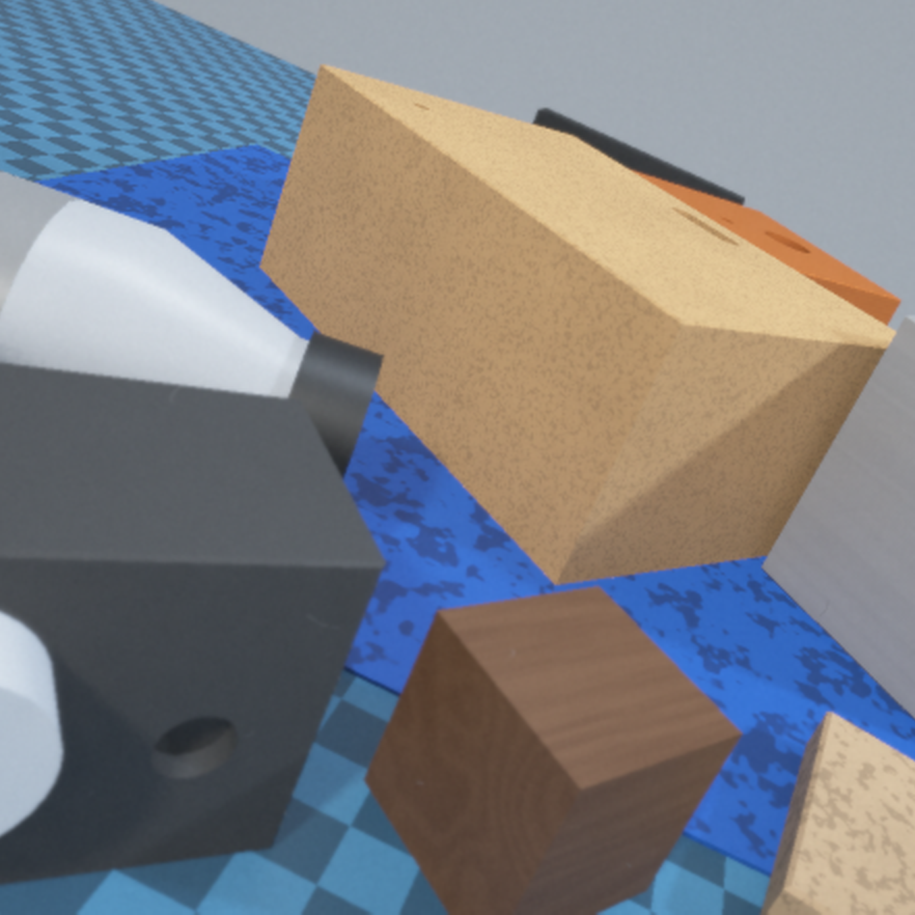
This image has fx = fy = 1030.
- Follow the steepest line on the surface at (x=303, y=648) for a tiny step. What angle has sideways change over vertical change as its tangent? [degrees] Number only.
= 0
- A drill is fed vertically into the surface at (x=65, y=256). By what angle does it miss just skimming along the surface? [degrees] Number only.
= 58
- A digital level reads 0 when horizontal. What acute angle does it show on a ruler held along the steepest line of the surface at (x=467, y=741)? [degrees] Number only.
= 90
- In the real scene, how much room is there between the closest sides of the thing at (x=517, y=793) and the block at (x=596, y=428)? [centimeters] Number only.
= 4.8
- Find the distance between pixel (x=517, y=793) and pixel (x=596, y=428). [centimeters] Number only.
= 9.3
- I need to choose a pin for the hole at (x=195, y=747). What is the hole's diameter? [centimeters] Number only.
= 1.0
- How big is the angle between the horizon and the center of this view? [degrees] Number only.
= 26
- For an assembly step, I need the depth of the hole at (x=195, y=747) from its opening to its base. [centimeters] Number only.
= 0.3
